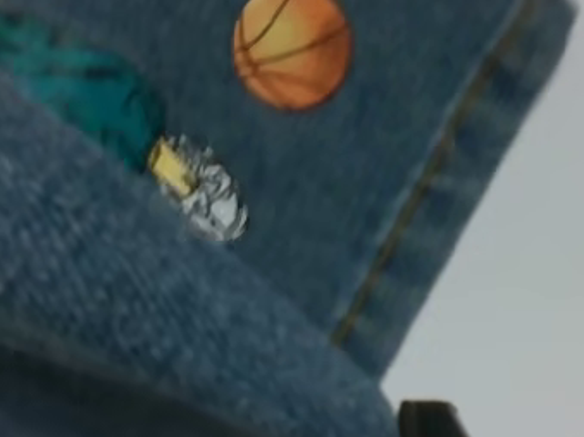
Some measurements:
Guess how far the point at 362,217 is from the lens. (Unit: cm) Around 25.2 cm
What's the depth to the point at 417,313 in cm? Around 25.8 cm
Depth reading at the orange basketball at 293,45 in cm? Around 24.2 cm
